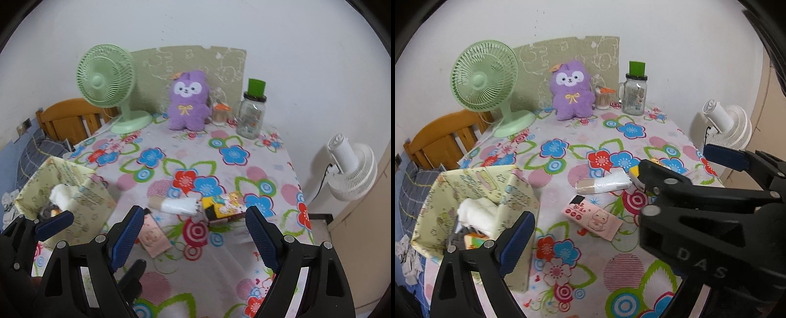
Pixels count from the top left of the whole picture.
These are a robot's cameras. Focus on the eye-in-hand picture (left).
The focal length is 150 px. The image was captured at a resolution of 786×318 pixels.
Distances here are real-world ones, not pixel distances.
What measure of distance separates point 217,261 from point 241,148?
0.314 meters

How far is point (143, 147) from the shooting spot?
420 mm

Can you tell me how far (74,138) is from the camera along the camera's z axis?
0.770 metres

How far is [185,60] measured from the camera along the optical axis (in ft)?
1.467

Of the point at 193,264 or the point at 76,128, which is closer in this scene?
the point at 193,264

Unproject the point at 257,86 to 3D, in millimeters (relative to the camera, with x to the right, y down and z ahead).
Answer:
(178, -226, 351)

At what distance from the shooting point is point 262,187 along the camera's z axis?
1.015 feet

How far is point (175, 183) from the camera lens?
0.319 m

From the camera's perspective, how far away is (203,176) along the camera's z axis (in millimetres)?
335

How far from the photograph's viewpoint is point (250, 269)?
18.5 centimetres

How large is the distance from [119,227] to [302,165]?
82.4cm

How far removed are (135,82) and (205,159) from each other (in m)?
0.461

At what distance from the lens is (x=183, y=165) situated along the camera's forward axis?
14.18 inches

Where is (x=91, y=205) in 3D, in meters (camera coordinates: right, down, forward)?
(-0.168, 0.061, 0.199)

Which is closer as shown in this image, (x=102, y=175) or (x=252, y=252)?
(x=252, y=252)

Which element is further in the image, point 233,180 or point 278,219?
point 233,180

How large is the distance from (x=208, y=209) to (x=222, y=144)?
0.783ft
